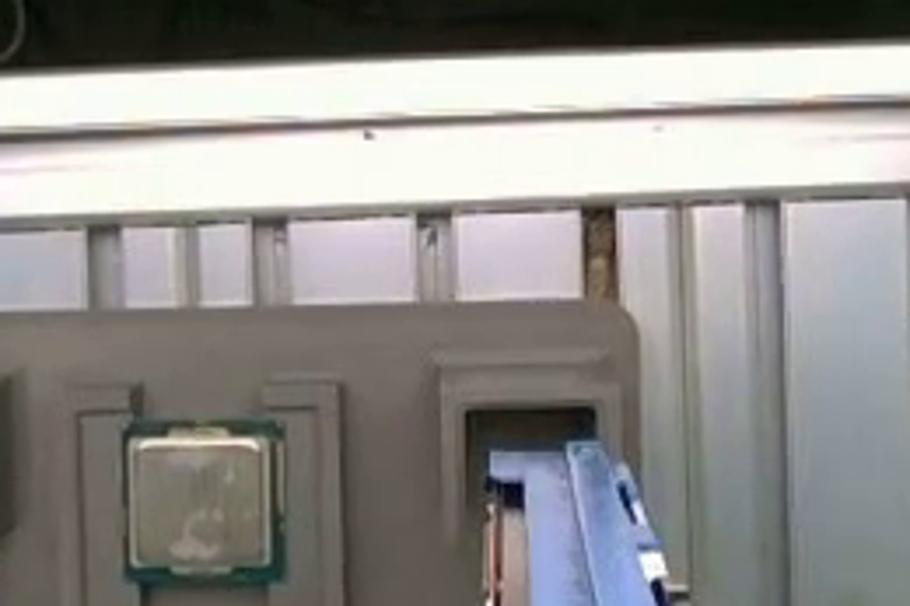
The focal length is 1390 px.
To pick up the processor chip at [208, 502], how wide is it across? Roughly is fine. Something like 4 cm.
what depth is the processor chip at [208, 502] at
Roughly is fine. The depth is 32 cm.
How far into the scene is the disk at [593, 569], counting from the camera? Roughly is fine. Its depth is about 18 cm.
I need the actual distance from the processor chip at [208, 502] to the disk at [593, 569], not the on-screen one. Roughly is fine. I'd say 16 cm.
